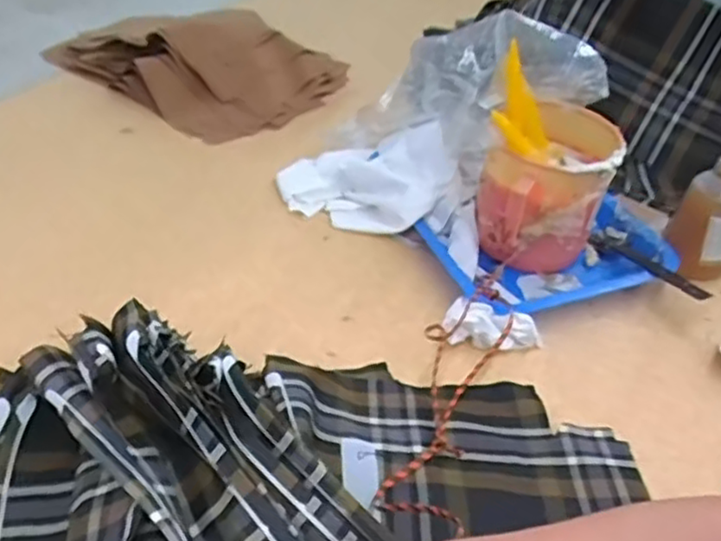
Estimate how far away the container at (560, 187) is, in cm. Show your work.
Opposite edges: (582, 107), (511, 266)
Physical span ~ 16.6 cm
Span in pixels = sqrt((582 - 511)**2 + (266 - 107)**2) = 174 px
Focal length ~ 690 px
Depth = focal length * physical span / span in pixels = 690 * 16.6 / 174 = 65.8 cm
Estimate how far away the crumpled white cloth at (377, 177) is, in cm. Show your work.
Opposite edges: (288, 208), (454, 161)
Physical span ~ 18.0 cm
Span in pixels = sqrt((454 - 288)**2 + (208 - 161)**2) = 173 px
Depth = focal length * physical span / span in pixels = 690 * 18.0 / 173 = 71.8 cm
